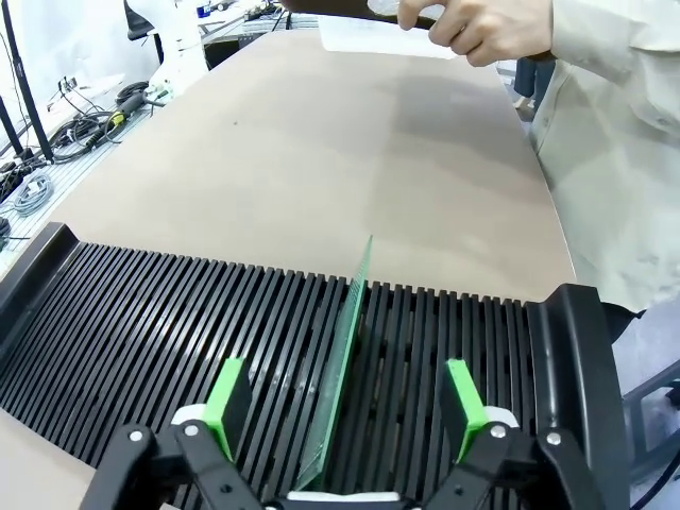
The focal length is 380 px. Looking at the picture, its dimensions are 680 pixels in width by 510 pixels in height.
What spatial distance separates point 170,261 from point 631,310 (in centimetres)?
48.8

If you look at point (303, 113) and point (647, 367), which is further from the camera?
point (647, 367)

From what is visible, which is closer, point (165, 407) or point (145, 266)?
point (165, 407)

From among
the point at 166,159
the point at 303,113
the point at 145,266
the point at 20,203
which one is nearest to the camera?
the point at 145,266

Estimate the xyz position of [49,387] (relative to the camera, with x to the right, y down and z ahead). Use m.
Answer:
(-0.214, 0.091, 0.212)

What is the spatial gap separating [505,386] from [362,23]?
72.1cm

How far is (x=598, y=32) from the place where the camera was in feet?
0.670

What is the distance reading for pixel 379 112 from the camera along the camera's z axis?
0.511 m

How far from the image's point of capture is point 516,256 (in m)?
0.311

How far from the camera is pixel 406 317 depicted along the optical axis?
250 millimetres

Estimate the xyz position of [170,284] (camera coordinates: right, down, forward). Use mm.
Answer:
(-131, 15, 276)

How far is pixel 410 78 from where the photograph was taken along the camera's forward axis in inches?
24.11

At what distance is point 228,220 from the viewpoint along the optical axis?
0.357 meters

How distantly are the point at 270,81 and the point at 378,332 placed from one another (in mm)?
556

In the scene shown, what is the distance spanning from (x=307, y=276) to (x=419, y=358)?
0.101 metres

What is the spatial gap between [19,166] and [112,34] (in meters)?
2.419

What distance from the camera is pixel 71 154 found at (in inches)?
31.15

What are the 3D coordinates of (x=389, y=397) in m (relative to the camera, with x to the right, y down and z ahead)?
(0.029, 0.078, 0.213)

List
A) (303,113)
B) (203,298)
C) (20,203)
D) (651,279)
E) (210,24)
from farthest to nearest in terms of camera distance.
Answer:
1. (210,24)
2. (20,203)
3. (303,113)
4. (651,279)
5. (203,298)

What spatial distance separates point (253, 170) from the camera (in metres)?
0.418

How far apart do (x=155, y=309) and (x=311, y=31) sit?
93.0 cm

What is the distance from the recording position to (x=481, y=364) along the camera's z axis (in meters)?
0.226

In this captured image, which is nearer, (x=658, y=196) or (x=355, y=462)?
(x=355, y=462)
